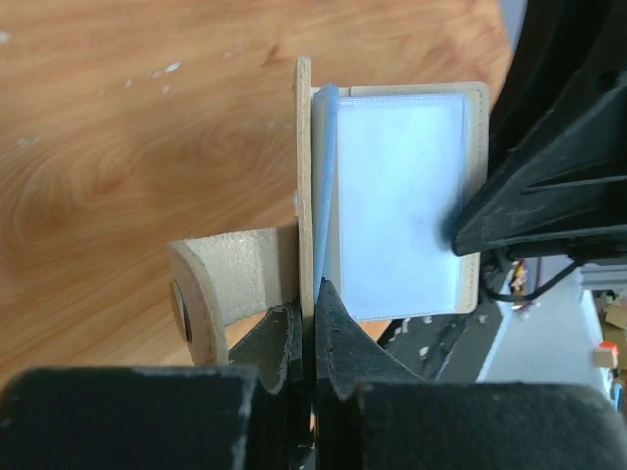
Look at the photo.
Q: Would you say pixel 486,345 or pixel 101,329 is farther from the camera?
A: pixel 486,345
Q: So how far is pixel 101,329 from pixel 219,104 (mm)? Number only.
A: 129
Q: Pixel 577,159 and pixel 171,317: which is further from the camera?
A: pixel 171,317
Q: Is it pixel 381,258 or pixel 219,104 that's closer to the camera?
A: pixel 381,258
